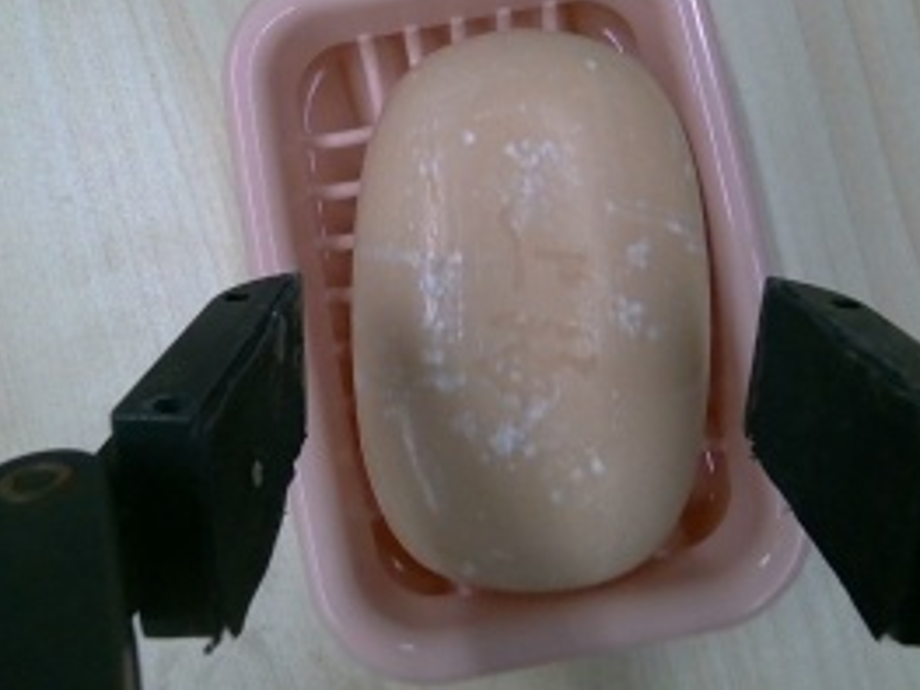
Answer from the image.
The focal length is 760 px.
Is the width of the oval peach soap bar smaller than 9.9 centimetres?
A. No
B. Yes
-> B
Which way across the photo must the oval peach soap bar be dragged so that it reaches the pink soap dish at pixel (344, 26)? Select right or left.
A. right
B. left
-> B
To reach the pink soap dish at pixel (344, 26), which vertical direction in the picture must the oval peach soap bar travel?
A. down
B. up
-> B
